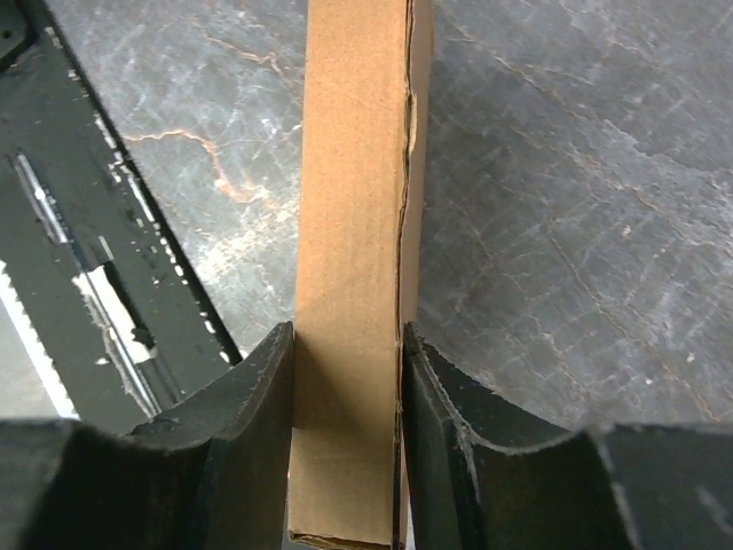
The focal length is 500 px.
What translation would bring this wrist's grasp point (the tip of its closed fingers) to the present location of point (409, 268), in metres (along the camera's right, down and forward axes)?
(0.019, -0.019, 0.006)

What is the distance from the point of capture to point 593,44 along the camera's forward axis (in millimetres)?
268

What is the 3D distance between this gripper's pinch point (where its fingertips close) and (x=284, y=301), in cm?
15.6

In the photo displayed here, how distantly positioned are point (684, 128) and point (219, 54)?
26.8cm

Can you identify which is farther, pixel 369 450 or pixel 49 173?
pixel 49 173

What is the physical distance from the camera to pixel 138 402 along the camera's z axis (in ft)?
1.026

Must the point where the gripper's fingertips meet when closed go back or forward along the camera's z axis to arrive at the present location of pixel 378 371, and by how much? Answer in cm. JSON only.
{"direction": "back", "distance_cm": 1.9}

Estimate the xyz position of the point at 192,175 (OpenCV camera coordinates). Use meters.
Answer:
(-0.110, -0.063, 0.309)

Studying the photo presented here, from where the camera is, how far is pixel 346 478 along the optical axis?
130 mm

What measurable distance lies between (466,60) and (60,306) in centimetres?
30.0

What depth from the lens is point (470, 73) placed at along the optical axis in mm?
279

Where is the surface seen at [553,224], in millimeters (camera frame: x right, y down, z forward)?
(102, -28, 272)

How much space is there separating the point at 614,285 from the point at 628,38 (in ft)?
0.431

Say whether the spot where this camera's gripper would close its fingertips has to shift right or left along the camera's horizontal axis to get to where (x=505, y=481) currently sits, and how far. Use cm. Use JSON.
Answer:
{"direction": "right", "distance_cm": 1.9}

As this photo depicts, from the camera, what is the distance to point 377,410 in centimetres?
12.9

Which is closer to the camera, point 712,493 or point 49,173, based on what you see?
point 712,493

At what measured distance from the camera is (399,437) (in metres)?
0.129

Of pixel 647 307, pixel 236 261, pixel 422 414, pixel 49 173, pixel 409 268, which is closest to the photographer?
pixel 422 414

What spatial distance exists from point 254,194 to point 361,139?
17.7 cm

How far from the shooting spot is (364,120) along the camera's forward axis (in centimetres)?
13.8

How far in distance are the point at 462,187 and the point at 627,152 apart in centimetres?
8.7

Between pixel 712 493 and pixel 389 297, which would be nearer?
pixel 712 493

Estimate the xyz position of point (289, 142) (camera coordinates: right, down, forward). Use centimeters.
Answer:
(-4.7, -8.0, 29.8)

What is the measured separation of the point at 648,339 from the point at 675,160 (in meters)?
0.094

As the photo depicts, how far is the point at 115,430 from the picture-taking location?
1.035ft

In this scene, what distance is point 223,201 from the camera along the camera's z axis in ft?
1.002

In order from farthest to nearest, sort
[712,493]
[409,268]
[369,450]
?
[409,268] → [369,450] → [712,493]
